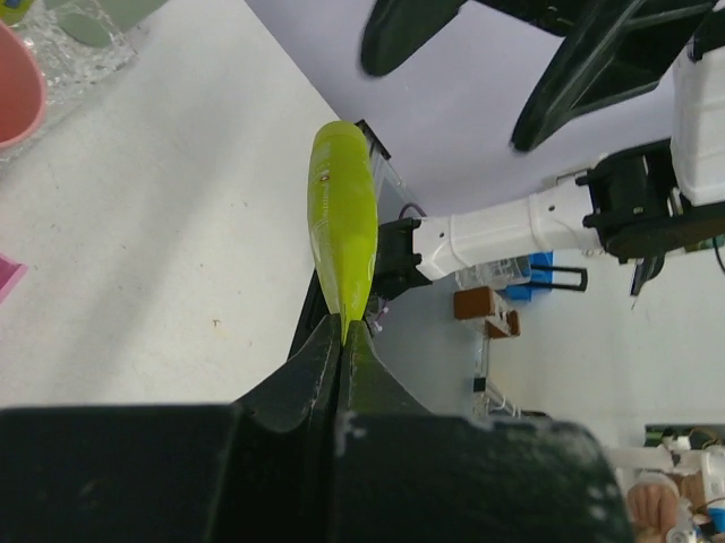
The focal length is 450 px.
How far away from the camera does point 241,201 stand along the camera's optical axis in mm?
523

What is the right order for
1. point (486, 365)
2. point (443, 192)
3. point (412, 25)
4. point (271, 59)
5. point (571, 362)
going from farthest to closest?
point (571, 362), point (486, 365), point (443, 192), point (271, 59), point (412, 25)

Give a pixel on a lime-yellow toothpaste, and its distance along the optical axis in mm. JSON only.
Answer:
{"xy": [341, 215], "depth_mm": 153}

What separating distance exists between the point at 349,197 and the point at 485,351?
939 mm

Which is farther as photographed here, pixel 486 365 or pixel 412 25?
pixel 486 365

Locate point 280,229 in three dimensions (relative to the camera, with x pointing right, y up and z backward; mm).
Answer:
(-101, 60, -565)

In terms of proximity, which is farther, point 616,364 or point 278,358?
point 616,364

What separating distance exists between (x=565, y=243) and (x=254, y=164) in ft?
1.216

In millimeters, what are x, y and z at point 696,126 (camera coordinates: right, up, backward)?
(231, 104, -303)

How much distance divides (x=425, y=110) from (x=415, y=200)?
0.658 ft

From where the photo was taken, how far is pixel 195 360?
1.422 feet

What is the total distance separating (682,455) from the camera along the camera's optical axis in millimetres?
912

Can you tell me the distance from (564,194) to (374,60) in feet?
1.290

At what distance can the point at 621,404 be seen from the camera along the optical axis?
81.54 inches

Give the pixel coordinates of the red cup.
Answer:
[13,92]

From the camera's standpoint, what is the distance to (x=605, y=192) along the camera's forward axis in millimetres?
425

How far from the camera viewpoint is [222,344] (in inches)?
18.20

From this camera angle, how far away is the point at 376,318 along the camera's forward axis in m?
0.690

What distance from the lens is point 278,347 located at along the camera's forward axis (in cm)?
52.2

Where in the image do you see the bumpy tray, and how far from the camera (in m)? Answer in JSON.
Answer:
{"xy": [79, 57], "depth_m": 0.332}
